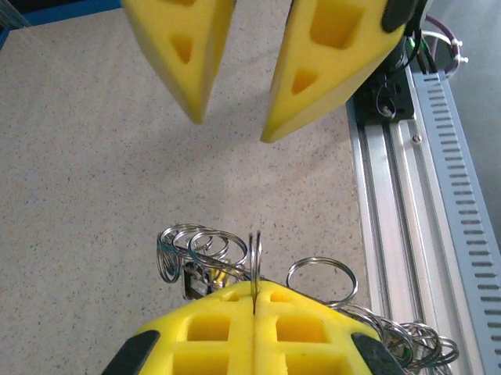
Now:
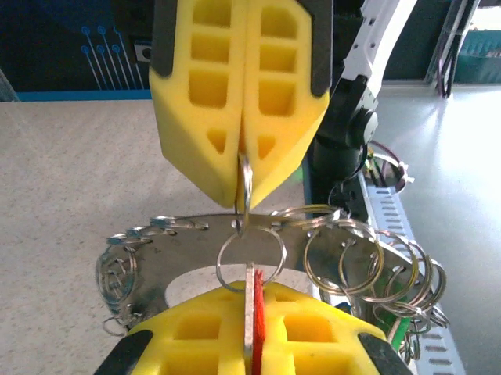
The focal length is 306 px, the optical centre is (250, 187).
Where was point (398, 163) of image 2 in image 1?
[451, 40]
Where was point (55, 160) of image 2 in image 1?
[92, 91]
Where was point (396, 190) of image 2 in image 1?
[447, 73]
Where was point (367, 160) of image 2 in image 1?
[414, 42]
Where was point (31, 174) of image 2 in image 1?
[76, 109]
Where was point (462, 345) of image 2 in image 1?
[499, 227]
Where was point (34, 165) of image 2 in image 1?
[74, 99]
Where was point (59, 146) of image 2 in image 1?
[89, 74]
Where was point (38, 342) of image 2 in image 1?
[138, 254]
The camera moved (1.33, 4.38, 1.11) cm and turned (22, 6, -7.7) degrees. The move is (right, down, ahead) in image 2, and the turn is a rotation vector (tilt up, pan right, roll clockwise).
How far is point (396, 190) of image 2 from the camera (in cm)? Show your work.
Same point in image 1: (447, 73)
Lens distortion: small
Corrected for the turn = (447, 73) rotated by (-22, -6, 7.7) degrees = (401, 220)
Shift in y = 220 - 190 = 30 px
Pixels from centre = 220 - 187 = 33 px
Depth = (focal length · move down - pixels from centre · move ahead) / shift = (306 · 4.38 - 33 · 1.11) / 30 = (1340.28 - 36.63) / 30 = 1303.65 / 30 = 43.5 cm
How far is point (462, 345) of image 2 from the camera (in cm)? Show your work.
Same point in image 1: (499, 227)
Lens distortion: small
Corrected for the turn = (499, 227) rotated by (-22, -6, 7.7) degrees = (466, 386)
Shift in y = 386 - 345 = 41 px
Pixels from centre = 386 - 187 = 199 px
Depth = (focal length · move down - pixels from centre · move ahead) / shift = (306 · 4.38 - 199 · 1.11) / 41 = (1340.28 - 220.89) / 41 = 1119.39 / 41 = 27.3 cm
